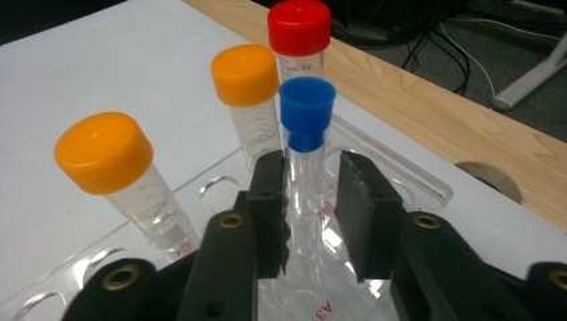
Quick question, how long is the blue cap at (308, 92)? A rough figure will do.
Answer: 2 centimetres.
Let me know the depth of the blue cap at (308, 92). A rough figure will do.
Answer: 7 centimetres.
What's the range from the camera to the orange-capped tube at (103, 147)? A rough figure will do.
Answer: 7 centimetres.
